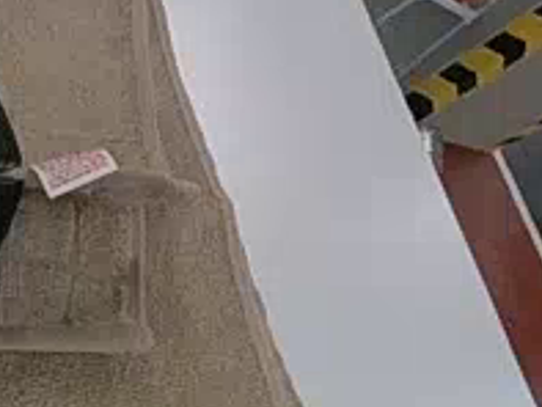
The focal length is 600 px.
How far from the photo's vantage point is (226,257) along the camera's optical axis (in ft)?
1.01

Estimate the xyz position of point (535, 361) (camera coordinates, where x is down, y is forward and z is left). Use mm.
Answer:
(597, 2387, -995)

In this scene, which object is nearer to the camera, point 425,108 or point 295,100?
point 295,100

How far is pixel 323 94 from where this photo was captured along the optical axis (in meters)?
0.47

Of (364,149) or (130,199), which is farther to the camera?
(364,149)

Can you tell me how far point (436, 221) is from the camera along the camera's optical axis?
19.51 inches

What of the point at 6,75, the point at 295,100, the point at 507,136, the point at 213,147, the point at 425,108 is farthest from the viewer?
the point at 507,136

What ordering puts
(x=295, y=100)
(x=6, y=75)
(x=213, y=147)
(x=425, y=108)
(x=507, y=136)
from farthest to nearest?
1. (x=507, y=136)
2. (x=425, y=108)
3. (x=295, y=100)
4. (x=213, y=147)
5. (x=6, y=75)

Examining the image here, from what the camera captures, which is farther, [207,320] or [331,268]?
[331,268]

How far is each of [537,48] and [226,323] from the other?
2.06 meters

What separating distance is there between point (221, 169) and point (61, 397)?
0.17 m

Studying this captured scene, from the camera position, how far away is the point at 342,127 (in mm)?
470

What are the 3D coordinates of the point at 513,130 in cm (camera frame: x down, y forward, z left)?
(-33.2, 276.5, -108.1)

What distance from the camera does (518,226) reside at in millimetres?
2871

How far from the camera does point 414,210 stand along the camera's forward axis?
18.97 inches

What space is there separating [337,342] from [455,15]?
2.10 meters

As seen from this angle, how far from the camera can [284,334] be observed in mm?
333

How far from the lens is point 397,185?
1.580ft

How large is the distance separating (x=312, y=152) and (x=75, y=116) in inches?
7.28

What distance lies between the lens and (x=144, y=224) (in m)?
0.29

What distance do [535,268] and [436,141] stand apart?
0.94 metres

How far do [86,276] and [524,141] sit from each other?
3.61 m

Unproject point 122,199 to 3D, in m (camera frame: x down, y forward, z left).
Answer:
(-0.002, 0.282, 0.071)
